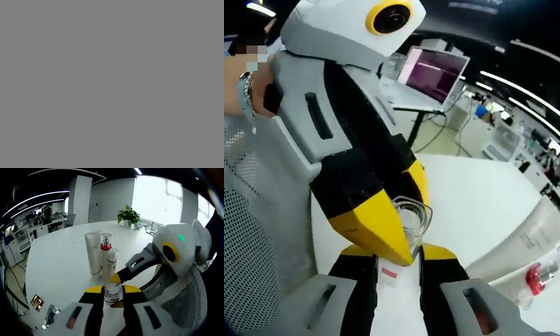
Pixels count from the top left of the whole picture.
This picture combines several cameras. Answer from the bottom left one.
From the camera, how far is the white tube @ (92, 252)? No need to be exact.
The camera is 21 centimeters from the white tube @ (92, 252).
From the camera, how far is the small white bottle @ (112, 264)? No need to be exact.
The camera is 26 centimeters from the small white bottle @ (112, 264).
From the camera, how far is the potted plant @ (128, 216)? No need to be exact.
The camera is 105 centimeters from the potted plant @ (128, 216).
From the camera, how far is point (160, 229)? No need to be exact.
The camera is 7 centimeters from point (160, 229).
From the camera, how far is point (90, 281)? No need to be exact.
The camera is 27 centimeters from point (90, 281).
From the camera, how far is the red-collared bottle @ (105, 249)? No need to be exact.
The camera is 25 centimeters from the red-collared bottle @ (105, 249).
